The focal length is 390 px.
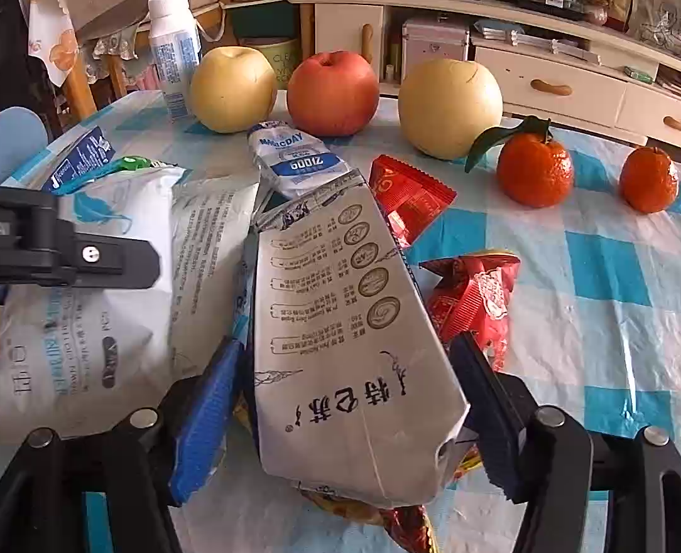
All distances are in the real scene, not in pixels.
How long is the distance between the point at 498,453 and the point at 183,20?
39.1cm

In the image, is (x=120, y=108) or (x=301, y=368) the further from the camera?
(x=120, y=108)

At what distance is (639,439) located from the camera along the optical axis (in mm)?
61

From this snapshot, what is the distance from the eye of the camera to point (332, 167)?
0.242 m

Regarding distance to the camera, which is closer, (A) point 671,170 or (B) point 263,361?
(B) point 263,361

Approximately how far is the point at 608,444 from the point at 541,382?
94 millimetres

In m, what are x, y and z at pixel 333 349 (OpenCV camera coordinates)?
(-0.002, 0.021, 0.109)

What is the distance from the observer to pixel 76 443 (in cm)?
6.7

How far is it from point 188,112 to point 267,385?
0.341 meters

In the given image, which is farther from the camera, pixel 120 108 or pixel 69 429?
pixel 120 108

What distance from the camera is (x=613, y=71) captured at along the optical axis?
903 mm

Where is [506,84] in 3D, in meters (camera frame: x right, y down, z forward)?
(0.543, -0.616, 1.056)

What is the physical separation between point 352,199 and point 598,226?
185 millimetres

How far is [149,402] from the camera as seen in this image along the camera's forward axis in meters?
0.116

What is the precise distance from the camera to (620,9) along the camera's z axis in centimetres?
83.7

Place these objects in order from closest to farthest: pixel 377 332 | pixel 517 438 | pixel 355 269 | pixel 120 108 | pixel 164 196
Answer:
pixel 517 438 < pixel 377 332 < pixel 355 269 < pixel 164 196 < pixel 120 108

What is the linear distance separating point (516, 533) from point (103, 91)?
73.14 inches

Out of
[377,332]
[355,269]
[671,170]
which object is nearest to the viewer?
[377,332]

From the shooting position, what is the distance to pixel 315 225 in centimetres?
15.8

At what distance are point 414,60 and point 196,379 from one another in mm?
1243

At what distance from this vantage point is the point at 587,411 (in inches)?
5.58

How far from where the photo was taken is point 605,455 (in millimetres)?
65

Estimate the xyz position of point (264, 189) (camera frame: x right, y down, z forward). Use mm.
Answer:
(-49, -56, 242)
